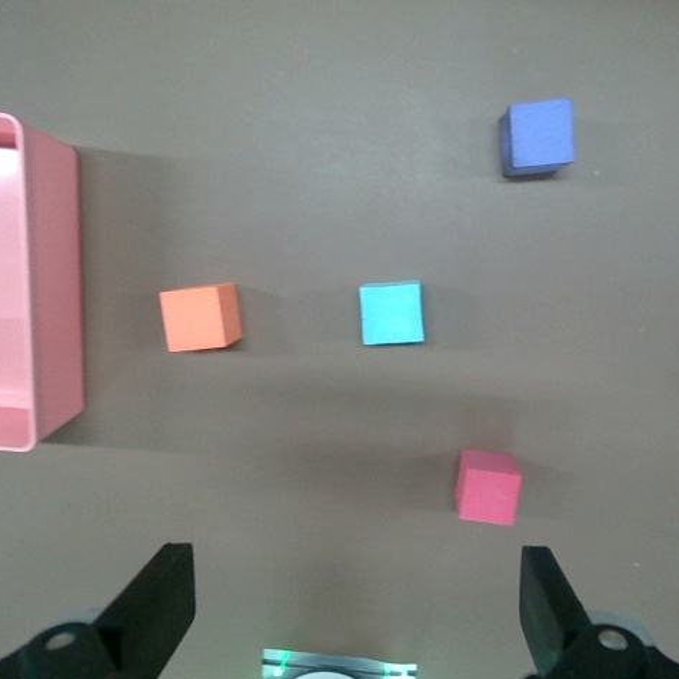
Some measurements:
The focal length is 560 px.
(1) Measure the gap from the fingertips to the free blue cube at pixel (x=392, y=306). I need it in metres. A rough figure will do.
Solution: The free blue cube at pixel (x=392, y=306) is 0.41 metres away.
